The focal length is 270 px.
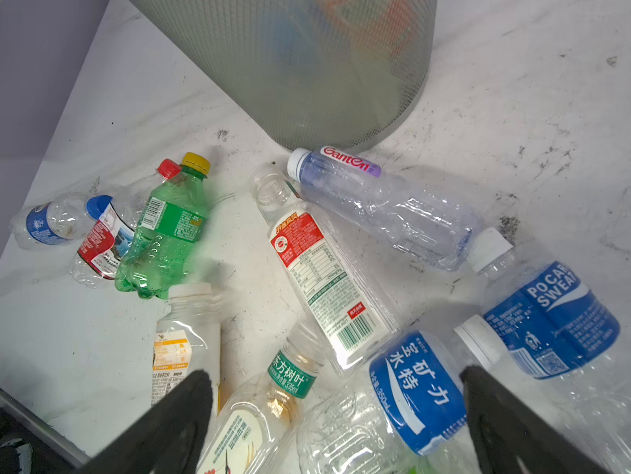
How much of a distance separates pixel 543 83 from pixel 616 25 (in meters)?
0.078

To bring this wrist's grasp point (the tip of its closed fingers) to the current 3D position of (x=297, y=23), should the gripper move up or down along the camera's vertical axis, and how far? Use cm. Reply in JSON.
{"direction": "up", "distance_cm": 16.1}

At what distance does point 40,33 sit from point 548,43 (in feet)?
2.648

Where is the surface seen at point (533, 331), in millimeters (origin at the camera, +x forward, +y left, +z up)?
(156, -135, -55)

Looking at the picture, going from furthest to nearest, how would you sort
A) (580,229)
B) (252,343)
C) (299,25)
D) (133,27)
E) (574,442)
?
(133,27)
(252,343)
(580,229)
(574,442)
(299,25)

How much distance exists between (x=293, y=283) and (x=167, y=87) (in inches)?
16.01

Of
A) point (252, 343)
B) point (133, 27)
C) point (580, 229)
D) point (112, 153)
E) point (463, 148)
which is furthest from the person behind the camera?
point (133, 27)

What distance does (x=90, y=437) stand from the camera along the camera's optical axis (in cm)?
34.4

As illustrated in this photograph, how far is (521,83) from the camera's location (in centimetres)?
24.1

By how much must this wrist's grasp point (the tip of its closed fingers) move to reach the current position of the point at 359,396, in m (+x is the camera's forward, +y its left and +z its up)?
(0.100, -0.027, -0.061)

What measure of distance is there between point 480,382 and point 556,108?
27.0 centimetres

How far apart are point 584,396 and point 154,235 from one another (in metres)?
0.398

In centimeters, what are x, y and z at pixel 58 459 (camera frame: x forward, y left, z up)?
(35.0, 30.8, -25.1)

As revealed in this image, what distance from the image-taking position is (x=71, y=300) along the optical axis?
0.413m

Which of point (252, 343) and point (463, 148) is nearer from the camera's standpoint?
point (463, 148)

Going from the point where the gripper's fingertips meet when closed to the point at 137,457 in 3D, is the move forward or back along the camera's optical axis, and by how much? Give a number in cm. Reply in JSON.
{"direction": "back", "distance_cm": 2.9}

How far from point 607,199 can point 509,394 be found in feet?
0.762

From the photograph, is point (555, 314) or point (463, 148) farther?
point (463, 148)

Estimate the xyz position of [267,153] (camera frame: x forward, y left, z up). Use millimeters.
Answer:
(337, 59, 99)

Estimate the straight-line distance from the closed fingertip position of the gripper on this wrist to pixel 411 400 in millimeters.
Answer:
101

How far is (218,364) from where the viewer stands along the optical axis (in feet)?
0.902

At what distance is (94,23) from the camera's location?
0.584 m

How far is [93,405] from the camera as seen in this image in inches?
13.91

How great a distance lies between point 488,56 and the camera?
0.258 m

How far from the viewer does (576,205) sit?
20.6cm

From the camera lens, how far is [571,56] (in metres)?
0.229

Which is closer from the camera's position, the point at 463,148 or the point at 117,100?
the point at 463,148
